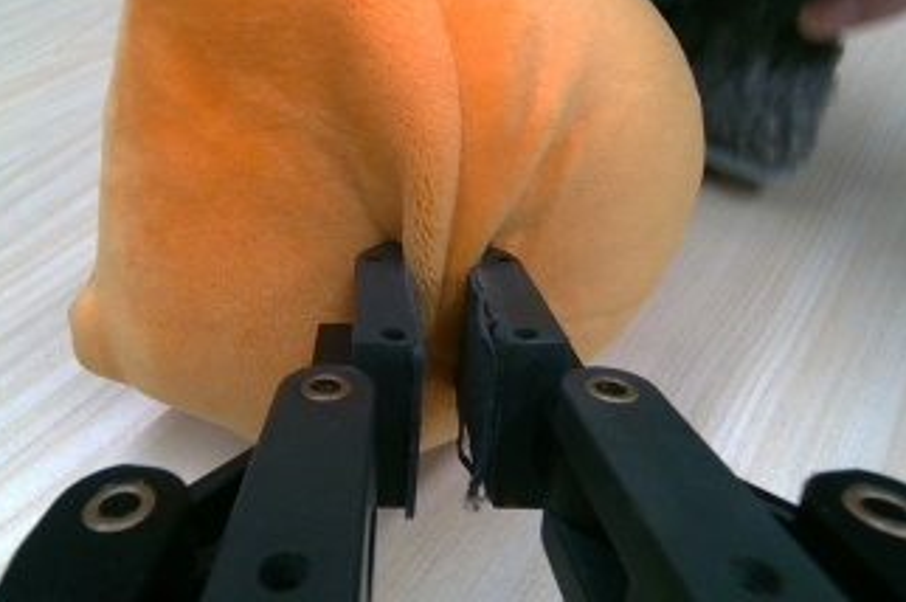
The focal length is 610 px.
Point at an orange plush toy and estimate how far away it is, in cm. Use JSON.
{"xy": [319, 111], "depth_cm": 9.4}
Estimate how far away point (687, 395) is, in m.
0.17
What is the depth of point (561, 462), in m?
0.07
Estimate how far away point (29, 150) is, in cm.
22.4
